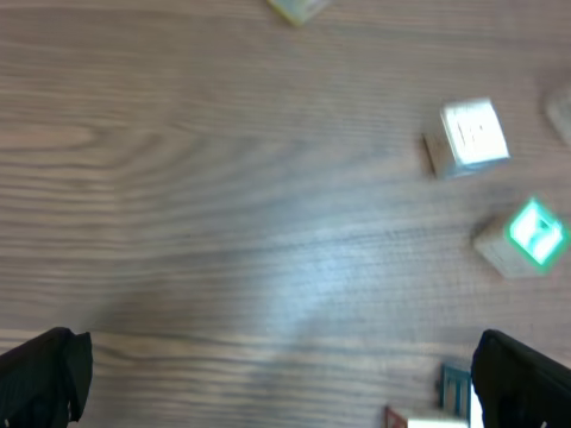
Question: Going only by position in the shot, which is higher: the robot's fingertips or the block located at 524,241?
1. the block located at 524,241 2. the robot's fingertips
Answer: 1

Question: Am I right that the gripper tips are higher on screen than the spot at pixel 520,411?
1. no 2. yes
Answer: 2

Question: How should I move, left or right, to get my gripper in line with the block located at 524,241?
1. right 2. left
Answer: 1

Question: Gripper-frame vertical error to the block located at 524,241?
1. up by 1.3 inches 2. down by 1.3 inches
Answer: 2

